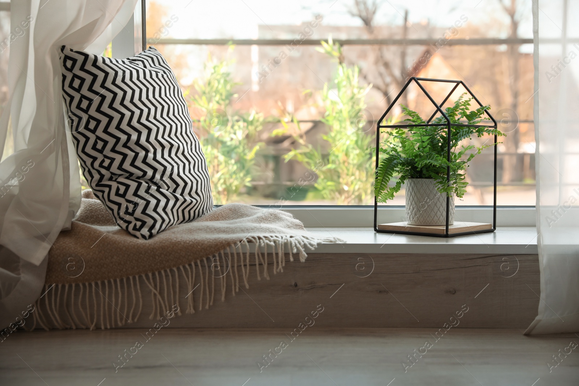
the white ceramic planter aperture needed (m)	0.09
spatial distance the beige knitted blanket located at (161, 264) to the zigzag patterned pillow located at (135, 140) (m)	0.23
